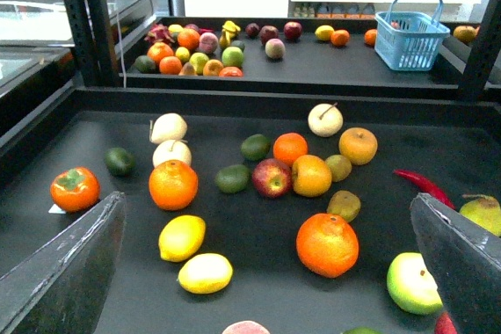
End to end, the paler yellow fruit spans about 8.7 cm.
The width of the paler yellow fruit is 6.1 cm.
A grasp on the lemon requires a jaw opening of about 8.0 cm.
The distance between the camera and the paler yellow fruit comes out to 54.9 cm.
